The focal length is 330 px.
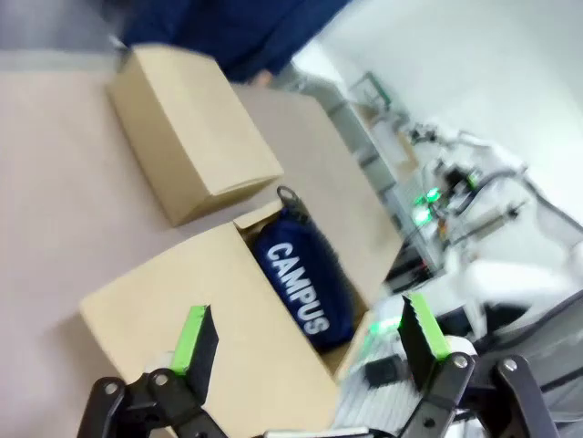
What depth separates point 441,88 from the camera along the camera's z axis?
3.165 metres

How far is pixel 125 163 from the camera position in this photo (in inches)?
15.48

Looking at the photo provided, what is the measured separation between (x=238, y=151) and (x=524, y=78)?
3.576m

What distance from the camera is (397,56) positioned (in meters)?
3.354

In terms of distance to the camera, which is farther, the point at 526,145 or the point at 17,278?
the point at 526,145

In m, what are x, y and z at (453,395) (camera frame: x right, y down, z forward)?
(0.045, 0.047, 0.075)

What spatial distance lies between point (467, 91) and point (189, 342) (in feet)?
12.365

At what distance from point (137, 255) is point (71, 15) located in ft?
6.344

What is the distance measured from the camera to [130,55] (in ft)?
1.220

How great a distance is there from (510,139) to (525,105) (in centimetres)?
40.9

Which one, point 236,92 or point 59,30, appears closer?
point 236,92

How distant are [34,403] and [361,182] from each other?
0.990m

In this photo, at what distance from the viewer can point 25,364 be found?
20.5 centimetres

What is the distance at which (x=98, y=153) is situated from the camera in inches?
14.41

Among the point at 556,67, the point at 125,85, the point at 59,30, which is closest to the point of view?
the point at 125,85

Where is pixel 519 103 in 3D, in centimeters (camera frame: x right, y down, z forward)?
(236.8, -124.5, 268.6)

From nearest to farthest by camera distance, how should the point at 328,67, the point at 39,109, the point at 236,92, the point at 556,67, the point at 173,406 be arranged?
the point at 173,406 < the point at 39,109 < the point at 236,92 < the point at 328,67 < the point at 556,67

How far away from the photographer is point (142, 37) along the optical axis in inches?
20.12

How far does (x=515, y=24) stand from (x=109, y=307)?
13.223ft

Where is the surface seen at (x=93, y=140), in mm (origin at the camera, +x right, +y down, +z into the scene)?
(-256, -107, 366)

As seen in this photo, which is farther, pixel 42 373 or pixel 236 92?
pixel 236 92

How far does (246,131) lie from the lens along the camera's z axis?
1.588 ft

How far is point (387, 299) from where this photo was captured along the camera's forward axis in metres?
1.005
